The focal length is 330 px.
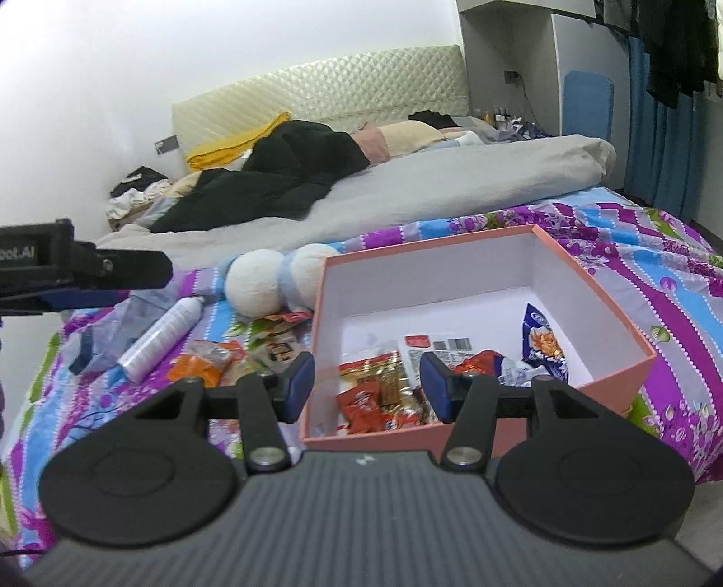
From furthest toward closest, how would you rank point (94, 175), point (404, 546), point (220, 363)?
point (94, 175) > point (220, 363) > point (404, 546)

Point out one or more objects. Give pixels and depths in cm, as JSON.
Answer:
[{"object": "pink-walled cardboard box", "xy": [592, 280], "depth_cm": 33.8}]

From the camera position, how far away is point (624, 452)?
1.80 inches

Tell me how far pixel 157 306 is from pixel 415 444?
537mm

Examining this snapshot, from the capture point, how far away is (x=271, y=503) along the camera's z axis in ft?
0.142

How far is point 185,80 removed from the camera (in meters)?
1.560

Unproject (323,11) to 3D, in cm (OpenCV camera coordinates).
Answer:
(-25.7, -156.2, 149.7)

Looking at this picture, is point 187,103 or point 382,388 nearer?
point 382,388

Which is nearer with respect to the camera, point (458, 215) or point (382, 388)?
point (382, 388)

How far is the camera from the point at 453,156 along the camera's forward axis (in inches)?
37.73

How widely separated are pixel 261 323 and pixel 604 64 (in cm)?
232.5

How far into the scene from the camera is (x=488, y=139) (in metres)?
1.195

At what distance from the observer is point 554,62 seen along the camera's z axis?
1.402 m

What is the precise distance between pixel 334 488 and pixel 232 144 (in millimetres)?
1917

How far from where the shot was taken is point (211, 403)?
0.266 ft

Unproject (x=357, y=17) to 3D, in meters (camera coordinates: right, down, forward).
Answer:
(-0.056, -1.542, 1.546)

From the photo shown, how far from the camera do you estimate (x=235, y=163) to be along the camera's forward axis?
115.5 centimetres

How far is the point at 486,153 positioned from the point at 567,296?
0.680 m
